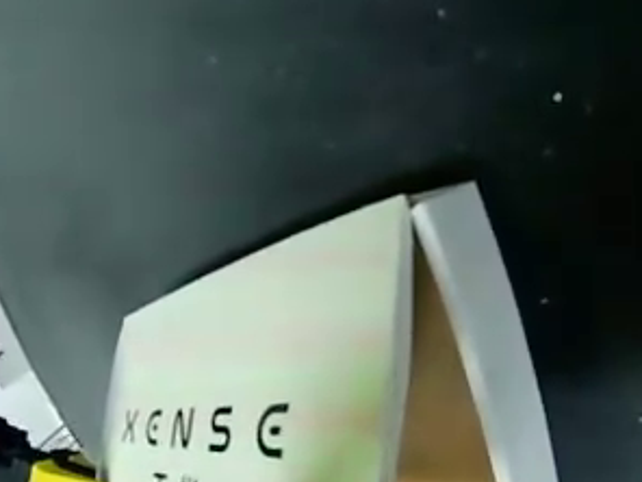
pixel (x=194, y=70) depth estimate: 20 centimetres
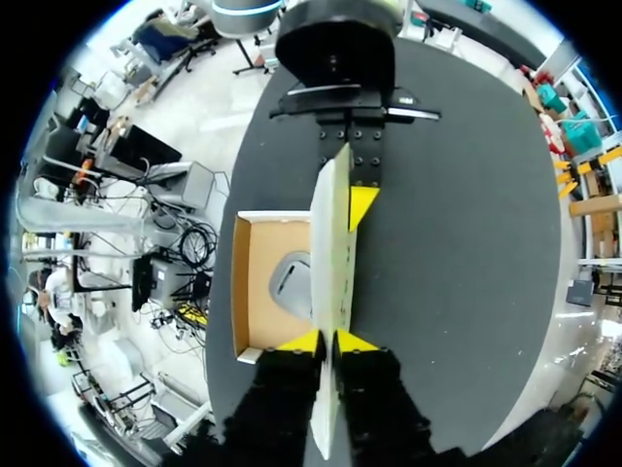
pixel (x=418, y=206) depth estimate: 26 centimetres
